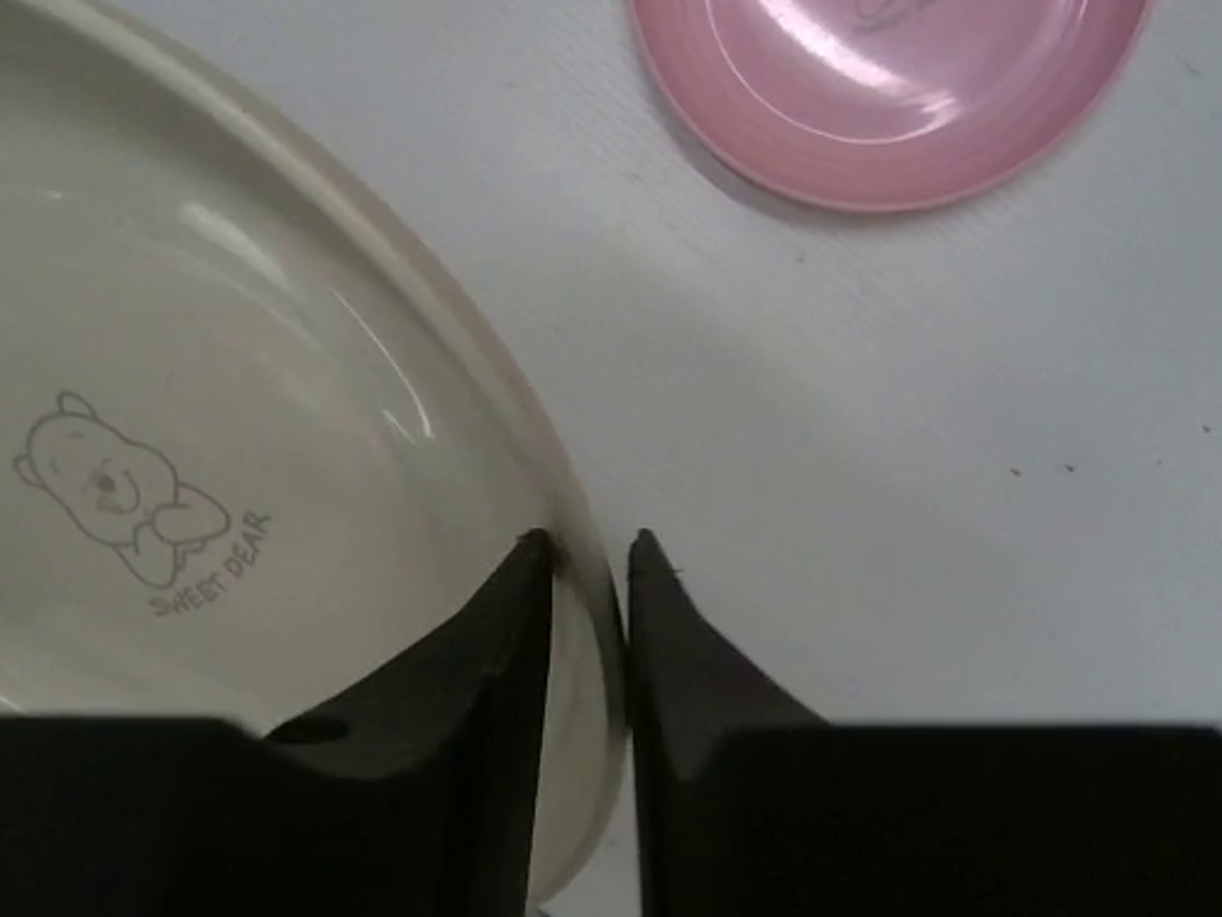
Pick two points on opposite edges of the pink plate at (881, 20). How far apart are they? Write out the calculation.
True size ≈ 19.6 cm
Edge pixels: (636, 24), (1140, 24)
Size in the image = 1140 - 636 = 504 px
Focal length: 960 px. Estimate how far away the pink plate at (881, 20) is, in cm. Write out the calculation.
Distance = focal length · true size / size in the image = 960 · 19.6 / 504 = 37.3 cm
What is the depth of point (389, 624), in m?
0.19
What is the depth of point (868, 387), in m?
0.41
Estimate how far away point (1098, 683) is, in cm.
41.3
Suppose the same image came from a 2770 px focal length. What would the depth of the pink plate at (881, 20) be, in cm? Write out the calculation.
Distance = focal length · true size / size in the image = 2770 · 19.6 / 504 = 107.7 cm
